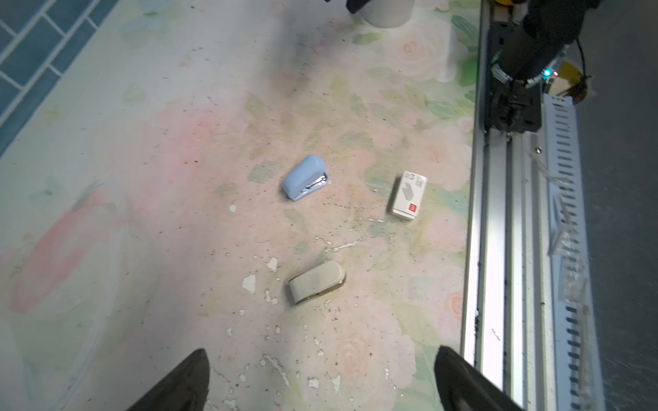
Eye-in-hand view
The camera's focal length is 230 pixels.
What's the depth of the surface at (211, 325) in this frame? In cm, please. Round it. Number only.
27
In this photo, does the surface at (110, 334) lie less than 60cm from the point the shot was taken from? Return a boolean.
True
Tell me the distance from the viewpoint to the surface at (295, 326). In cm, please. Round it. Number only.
27
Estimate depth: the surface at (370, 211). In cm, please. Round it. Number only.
30
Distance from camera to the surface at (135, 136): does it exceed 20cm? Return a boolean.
True
